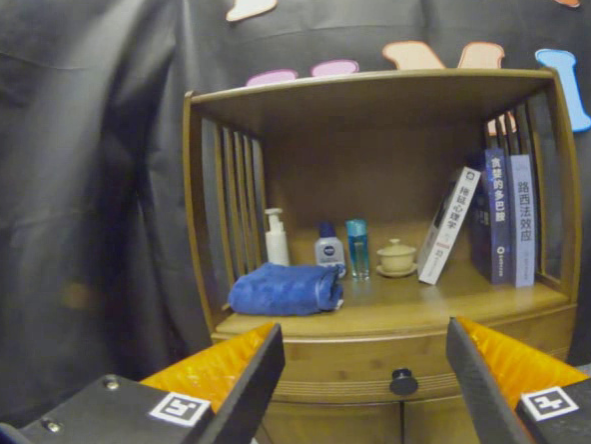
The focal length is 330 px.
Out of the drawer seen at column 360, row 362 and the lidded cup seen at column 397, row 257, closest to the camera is the drawer.
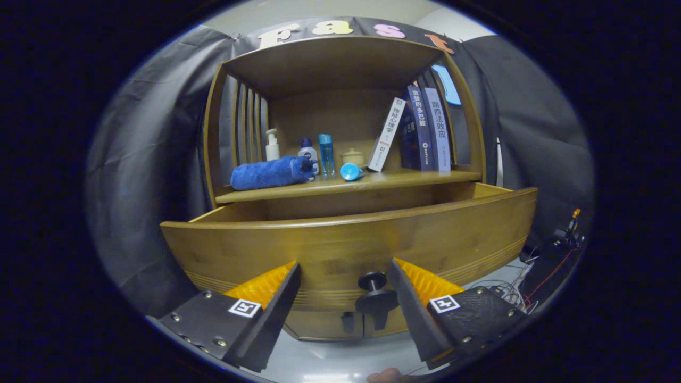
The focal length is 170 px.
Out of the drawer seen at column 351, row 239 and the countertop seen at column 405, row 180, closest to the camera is the drawer.
